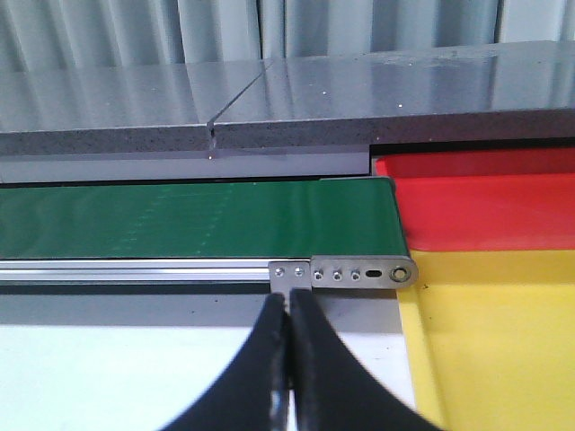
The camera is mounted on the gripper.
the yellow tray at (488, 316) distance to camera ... 36 cm
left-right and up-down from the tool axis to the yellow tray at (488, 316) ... 16 cm to the right, 14 cm down
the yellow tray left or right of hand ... Right
